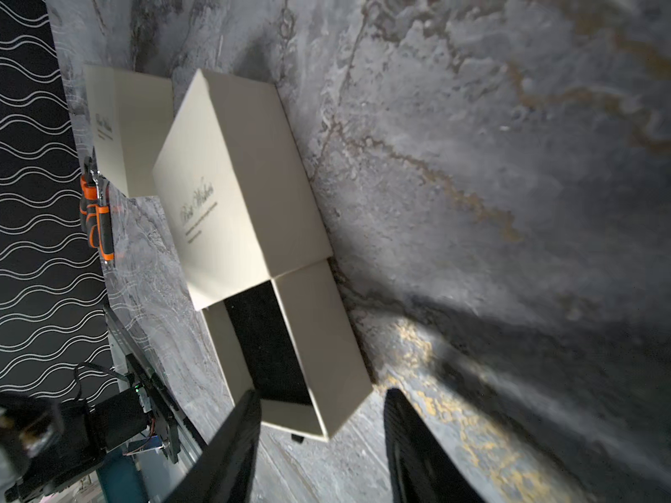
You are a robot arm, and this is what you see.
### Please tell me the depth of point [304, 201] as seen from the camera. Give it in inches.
4.8in.

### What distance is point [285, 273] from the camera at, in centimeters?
10.6cm.

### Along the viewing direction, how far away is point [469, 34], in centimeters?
7.7cm.

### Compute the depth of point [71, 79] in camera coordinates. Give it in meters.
0.399m.

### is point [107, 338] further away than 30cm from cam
Yes.

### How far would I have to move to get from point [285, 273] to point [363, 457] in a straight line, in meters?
0.099m.

